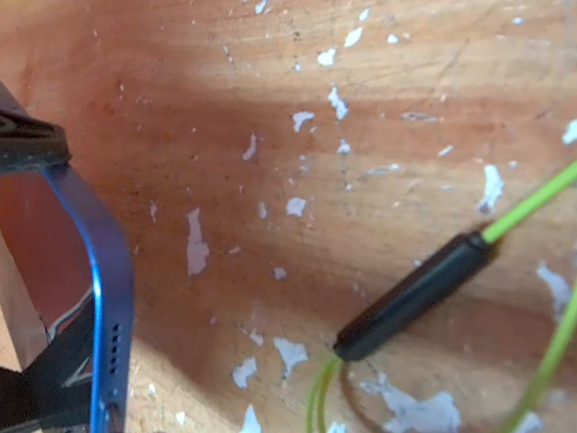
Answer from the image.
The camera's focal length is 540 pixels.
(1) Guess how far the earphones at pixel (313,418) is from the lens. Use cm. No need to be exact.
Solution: Around 14 centimeters.
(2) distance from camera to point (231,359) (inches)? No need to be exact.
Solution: Roughly 6 inches.
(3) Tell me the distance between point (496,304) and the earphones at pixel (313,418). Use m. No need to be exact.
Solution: About 0.05 meters.
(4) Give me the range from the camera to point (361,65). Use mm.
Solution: 145 millimeters or so.
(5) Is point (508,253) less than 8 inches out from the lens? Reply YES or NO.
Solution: YES
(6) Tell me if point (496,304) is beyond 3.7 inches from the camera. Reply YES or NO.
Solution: YES
